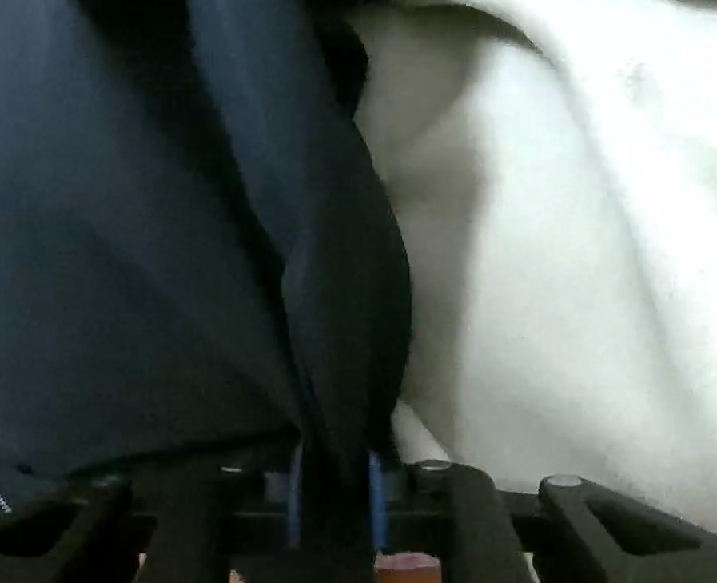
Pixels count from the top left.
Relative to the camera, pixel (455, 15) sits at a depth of 0.163 m.
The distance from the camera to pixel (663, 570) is 0.059 m.
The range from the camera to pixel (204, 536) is 0.071 m.
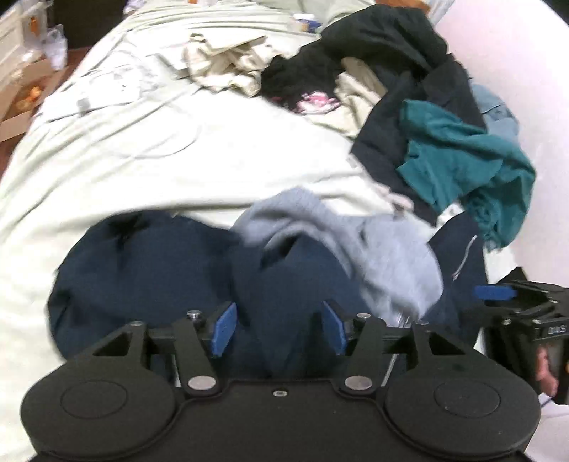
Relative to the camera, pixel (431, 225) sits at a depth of 0.551 m.
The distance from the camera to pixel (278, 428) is 0.048 m.
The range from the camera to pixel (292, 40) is 0.787 m.
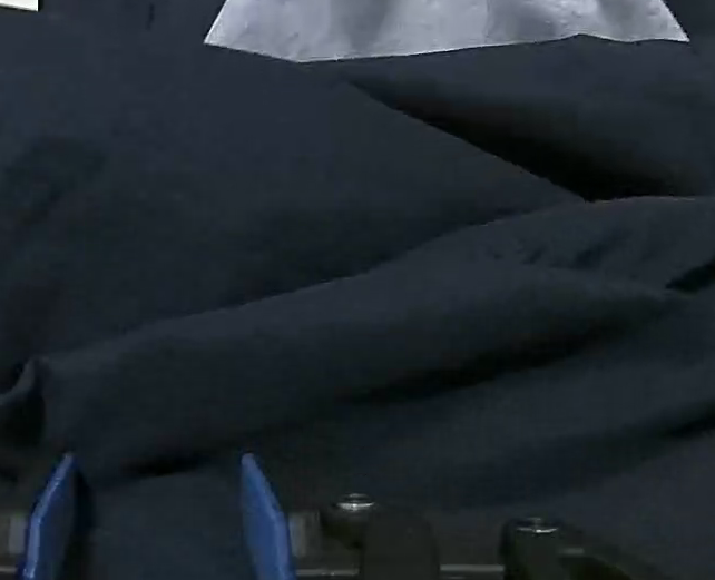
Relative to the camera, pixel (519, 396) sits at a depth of 0.157 m.
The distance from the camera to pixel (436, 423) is 0.151 m.
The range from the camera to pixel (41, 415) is 0.134 m.
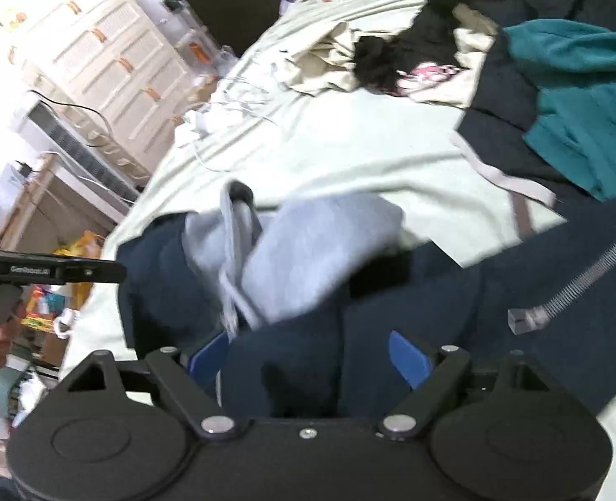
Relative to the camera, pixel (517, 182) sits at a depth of 0.337 m.
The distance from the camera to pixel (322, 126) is 0.567 m.
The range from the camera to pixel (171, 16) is 1.520 m.
